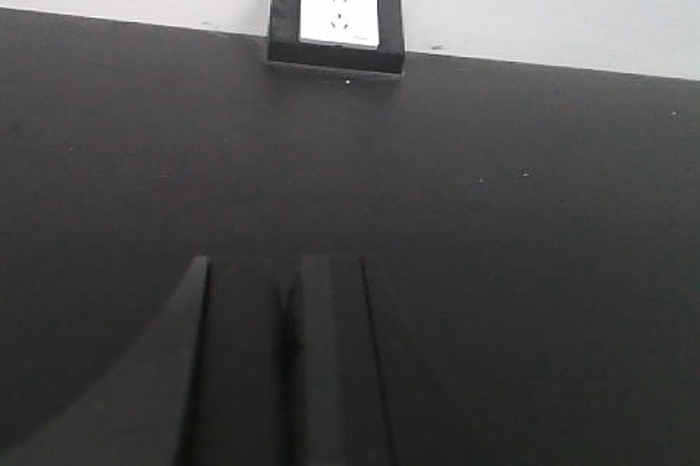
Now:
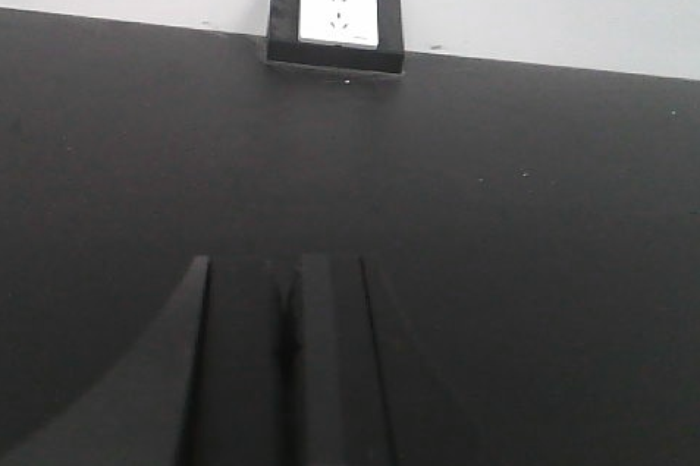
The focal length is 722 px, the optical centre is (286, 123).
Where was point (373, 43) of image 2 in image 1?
[373, 43]
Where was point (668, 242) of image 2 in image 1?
[667, 243]
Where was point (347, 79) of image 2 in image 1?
[347, 80]
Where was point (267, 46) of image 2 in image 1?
[268, 46]
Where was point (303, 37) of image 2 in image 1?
[303, 37]
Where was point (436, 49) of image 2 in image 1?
[436, 49]
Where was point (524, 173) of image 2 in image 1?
[524, 174]
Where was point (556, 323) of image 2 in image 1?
[556, 323]
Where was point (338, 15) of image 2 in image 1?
[338, 15]
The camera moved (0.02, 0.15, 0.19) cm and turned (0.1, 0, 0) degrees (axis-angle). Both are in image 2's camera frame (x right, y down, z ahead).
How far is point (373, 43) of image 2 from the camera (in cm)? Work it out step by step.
Match in image 1: (373, 43)
Lens distortion: small
Without the rotation = (373, 43) rotated by (-0.1, 0, 0) degrees = (373, 44)
Shift in y = 44 - 43 = 1 px, too small to triangulate
Depth ≈ 76.2 cm
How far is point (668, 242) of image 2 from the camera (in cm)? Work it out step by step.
Match in image 1: (667, 243)
Lens distortion: small
Without the rotation = (667, 243) rotated by (-0.1, 0, 0) degrees = (667, 244)
Shift in y = 244 - 242 = 2 px, too small to triangulate
Depth ≈ 51.0 cm
